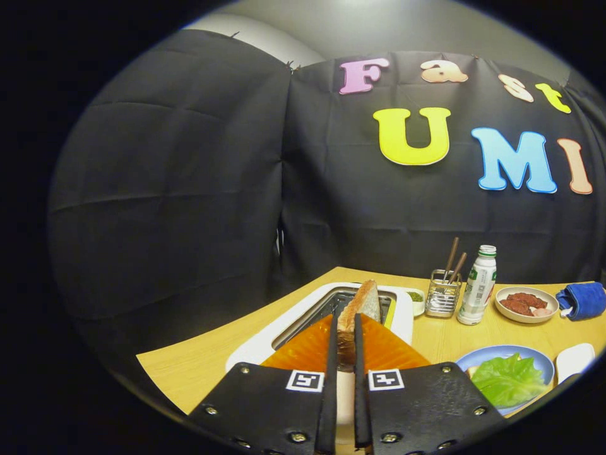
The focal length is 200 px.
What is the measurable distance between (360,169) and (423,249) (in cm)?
42.4

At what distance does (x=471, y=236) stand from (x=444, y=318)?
1.286ft

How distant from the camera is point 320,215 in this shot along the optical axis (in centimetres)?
83.5

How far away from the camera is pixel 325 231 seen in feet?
2.726

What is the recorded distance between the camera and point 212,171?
2.180 feet

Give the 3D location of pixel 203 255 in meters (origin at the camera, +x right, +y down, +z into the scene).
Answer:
(-0.366, 0.110, 0.666)

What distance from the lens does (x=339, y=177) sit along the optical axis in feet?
2.551

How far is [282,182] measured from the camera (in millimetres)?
919

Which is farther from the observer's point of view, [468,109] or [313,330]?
[468,109]

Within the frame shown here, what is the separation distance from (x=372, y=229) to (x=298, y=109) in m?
0.753

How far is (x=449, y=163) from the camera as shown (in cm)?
56.2

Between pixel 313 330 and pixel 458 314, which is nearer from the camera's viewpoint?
pixel 313 330

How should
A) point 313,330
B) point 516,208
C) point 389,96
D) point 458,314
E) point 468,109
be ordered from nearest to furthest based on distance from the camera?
point 313,330 → point 458,314 → point 516,208 → point 468,109 → point 389,96

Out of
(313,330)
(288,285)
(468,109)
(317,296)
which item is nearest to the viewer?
(313,330)

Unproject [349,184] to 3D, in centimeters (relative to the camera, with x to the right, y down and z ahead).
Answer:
(17.5, -19.1, 76.1)

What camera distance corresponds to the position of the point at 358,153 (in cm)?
73.9

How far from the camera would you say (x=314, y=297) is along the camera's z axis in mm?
226

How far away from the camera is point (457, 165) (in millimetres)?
543

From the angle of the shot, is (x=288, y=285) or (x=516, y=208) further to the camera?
(x=288, y=285)

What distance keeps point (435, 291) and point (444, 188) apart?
1.464 feet

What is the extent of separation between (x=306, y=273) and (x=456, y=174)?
78.0 cm

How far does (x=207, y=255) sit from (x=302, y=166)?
56.7 cm

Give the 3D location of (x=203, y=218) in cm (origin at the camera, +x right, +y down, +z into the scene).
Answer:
(-35.9, -3.8, 66.1)
